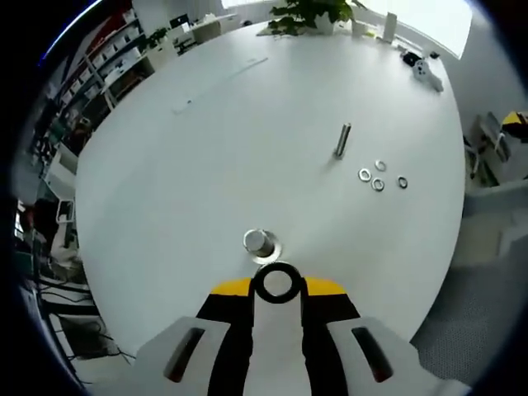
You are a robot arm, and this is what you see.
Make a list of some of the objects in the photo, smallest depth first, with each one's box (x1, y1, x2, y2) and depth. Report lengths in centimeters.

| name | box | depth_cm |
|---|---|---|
| metal cylinder | [243, 229, 275, 257] | 13.4 |
| metal washer | [398, 176, 408, 189] | 20.5 |
| metal washer | [371, 177, 384, 191] | 20.8 |
| metal washer | [358, 168, 372, 182] | 21.5 |
| metal washer | [375, 160, 387, 172] | 21.8 |
| metal bolt | [333, 123, 351, 159] | 22.1 |

